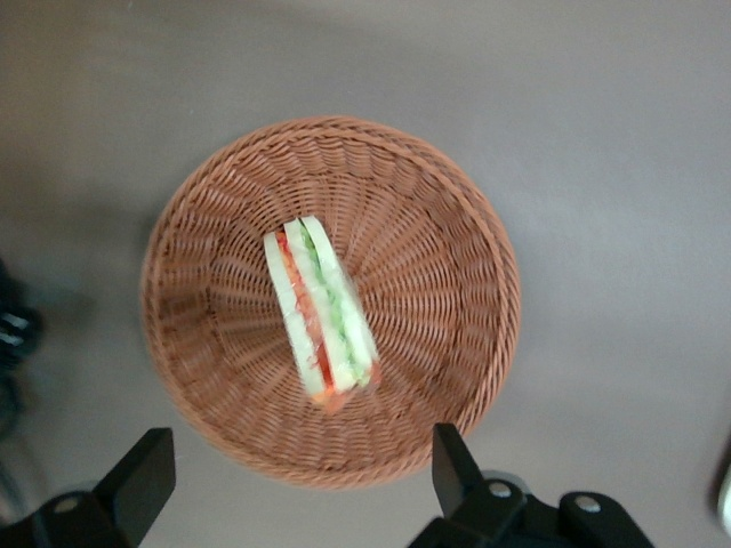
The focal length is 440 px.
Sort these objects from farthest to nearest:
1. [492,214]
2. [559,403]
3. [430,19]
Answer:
[559,403]
[430,19]
[492,214]

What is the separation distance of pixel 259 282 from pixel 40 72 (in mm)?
252

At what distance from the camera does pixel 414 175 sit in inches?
13.24

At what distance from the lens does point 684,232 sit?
38.0cm

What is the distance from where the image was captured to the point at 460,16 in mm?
357

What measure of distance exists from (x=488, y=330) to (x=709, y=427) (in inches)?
9.73

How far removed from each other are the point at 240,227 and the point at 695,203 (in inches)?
15.25

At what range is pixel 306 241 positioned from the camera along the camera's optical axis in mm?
340

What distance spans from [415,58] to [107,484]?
0.36 m

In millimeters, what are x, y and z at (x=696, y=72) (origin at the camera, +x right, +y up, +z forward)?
(268, 170, 361)

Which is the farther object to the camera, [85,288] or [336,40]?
[85,288]

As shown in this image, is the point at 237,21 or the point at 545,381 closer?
the point at 237,21

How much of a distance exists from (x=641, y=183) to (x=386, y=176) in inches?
8.61

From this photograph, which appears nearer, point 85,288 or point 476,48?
point 476,48

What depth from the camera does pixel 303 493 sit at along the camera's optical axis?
423mm

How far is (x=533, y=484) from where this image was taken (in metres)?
0.42

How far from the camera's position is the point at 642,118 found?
0.37 m

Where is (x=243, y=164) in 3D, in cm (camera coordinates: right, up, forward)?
(-9.3, 8.6, 33.1)

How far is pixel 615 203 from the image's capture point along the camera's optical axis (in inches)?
14.86

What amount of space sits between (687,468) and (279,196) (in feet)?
1.47

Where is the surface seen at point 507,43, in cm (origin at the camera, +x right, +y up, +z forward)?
(11.3, 19.3, 35.9)

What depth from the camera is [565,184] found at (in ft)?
1.23

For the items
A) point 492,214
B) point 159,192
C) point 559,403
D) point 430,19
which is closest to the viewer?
point 492,214
